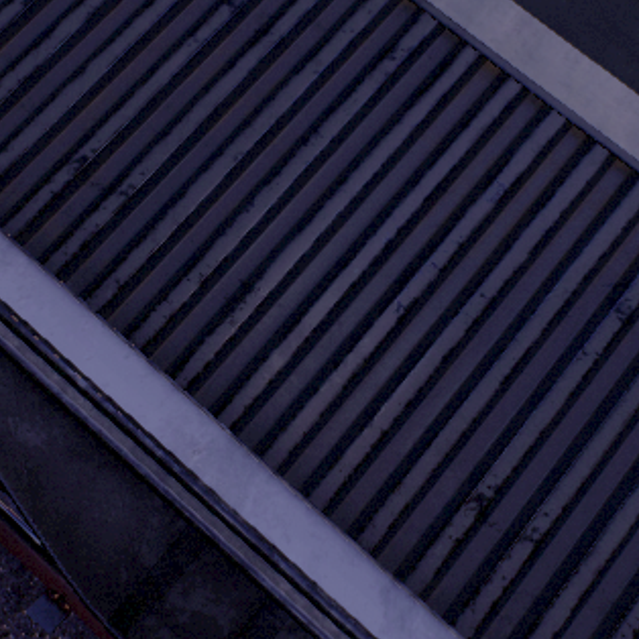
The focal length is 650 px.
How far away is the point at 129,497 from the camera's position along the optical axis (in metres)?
2.84

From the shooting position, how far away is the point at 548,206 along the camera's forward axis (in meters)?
3.40

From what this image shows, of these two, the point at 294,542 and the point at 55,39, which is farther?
the point at 55,39

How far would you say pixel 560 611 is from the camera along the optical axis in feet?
10.1

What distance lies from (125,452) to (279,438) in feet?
2.34

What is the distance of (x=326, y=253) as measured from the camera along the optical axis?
325 centimetres

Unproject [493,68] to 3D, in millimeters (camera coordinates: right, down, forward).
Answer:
(904, -1335, 3530)

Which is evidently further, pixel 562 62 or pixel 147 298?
pixel 562 62

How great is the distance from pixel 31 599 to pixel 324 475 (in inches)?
104

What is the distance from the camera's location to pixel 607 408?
3.27 meters

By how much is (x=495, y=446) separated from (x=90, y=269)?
2.12 m

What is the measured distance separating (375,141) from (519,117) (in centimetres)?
78

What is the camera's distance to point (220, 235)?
3168mm

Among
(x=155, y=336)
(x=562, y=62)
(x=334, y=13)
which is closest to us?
(x=155, y=336)

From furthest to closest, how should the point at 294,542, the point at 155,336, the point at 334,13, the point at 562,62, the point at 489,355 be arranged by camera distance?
the point at 562,62
the point at 334,13
the point at 489,355
the point at 155,336
the point at 294,542

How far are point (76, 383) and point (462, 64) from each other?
2.53m

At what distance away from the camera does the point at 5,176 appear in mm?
3090

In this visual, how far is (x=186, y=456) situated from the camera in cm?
281

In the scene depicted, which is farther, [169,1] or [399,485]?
[169,1]

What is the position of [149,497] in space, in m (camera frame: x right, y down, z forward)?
(-0.77, 0.79, 2.85)

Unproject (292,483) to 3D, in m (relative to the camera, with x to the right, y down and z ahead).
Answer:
(-0.14, 0.76, 3.05)

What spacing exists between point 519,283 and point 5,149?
266 centimetres

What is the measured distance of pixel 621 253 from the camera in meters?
3.44
